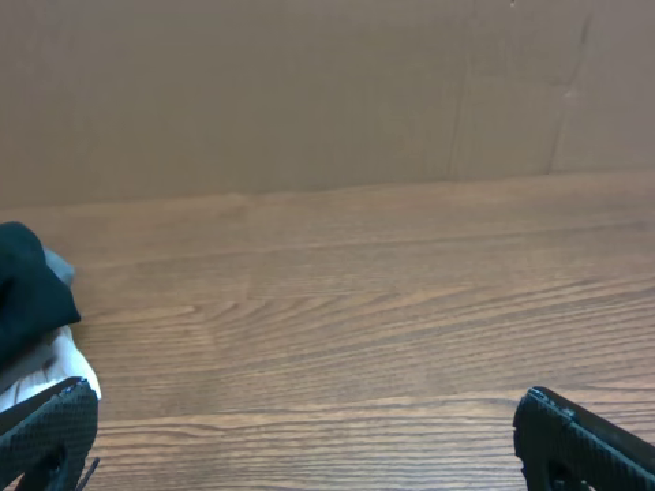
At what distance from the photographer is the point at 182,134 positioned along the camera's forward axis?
558 mm

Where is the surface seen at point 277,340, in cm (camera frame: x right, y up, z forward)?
(-4.0, -7.6, 35.2)

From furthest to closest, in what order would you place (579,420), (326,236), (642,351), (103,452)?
1. (326,236)
2. (642,351)
3. (103,452)
4. (579,420)

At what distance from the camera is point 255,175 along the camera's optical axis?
23.48 inches

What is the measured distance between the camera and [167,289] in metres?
0.415

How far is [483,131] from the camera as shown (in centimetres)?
59.6

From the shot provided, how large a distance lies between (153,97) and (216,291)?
0.905 feet

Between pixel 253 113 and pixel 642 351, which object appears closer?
pixel 642 351

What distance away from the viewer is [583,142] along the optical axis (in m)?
0.619

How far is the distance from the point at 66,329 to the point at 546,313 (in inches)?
14.85

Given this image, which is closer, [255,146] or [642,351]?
[642,351]

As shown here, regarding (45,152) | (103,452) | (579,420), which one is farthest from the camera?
(45,152)

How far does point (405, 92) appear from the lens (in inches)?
22.00

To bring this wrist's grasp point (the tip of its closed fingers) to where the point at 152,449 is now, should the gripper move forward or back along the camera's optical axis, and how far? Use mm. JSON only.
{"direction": "forward", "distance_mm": 173}

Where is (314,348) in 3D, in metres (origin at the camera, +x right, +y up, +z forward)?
(-0.010, -0.080, 0.344)

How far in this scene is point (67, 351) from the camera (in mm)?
309

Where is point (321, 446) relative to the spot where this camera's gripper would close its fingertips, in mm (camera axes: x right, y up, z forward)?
(1, -89, 175)

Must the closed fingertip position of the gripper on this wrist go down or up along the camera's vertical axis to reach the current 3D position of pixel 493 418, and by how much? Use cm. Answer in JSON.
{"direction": "down", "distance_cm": 7.7}

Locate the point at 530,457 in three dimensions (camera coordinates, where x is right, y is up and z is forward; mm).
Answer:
(41, -43, 91)

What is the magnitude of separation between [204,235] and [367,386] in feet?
0.932

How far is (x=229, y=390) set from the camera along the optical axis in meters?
0.308

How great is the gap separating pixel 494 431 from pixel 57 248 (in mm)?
475

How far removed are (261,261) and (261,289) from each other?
50 millimetres

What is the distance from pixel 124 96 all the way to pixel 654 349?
0.586 m

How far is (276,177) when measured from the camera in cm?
60.2

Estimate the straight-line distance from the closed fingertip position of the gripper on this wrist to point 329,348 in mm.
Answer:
253

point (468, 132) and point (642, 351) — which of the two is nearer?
point (642, 351)
